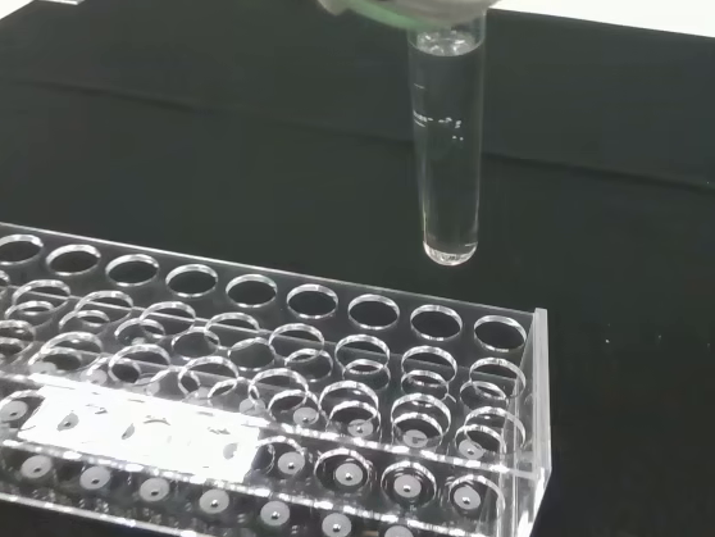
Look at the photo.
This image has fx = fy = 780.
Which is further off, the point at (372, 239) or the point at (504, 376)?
The point at (372, 239) is the more distant one.

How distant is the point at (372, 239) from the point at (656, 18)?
That's roughly 56.4 cm.

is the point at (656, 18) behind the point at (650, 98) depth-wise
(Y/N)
Y.

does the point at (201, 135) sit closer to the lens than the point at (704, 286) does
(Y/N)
N.

